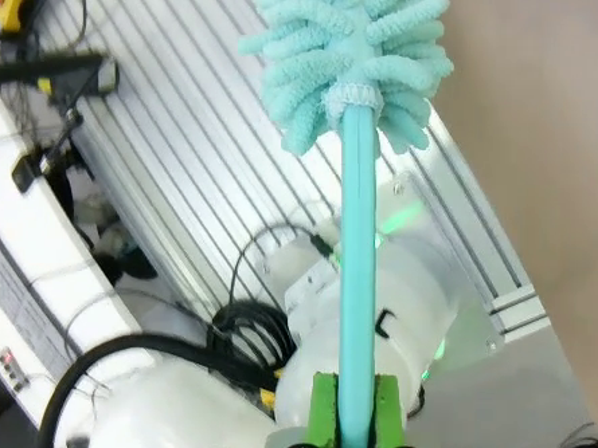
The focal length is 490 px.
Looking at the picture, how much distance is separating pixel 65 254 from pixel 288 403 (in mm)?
456

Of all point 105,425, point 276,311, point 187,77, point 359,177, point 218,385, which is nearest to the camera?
point 359,177

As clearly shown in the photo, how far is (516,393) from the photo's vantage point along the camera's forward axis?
1350 mm

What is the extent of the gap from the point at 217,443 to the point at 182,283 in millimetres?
478

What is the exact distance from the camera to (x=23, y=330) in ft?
2.56

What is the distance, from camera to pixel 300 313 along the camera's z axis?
0.55 m

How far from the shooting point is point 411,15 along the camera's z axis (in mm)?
134

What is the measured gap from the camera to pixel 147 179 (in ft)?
2.21

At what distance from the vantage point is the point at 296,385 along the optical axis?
36.7 centimetres

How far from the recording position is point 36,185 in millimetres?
635

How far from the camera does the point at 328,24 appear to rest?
133 mm

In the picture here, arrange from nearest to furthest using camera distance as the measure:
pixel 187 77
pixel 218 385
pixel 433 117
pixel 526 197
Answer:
pixel 218 385
pixel 526 197
pixel 433 117
pixel 187 77

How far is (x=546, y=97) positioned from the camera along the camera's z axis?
30.4 centimetres

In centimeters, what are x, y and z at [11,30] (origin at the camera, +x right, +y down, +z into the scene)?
(-47.1, -32.5, 65.4)

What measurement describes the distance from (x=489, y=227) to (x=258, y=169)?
0.28 meters

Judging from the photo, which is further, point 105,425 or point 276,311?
point 276,311

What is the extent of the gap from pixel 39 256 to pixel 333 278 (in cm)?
47.4

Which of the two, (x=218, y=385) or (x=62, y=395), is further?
(x=62, y=395)

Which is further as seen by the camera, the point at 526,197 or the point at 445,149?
the point at 445,149

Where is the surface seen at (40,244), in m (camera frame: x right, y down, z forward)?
(-0.397, 0.026, 0.674)

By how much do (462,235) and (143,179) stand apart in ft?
1.46

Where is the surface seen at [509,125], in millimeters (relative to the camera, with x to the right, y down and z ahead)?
(151, -73, 322)

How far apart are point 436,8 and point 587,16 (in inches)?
8.63
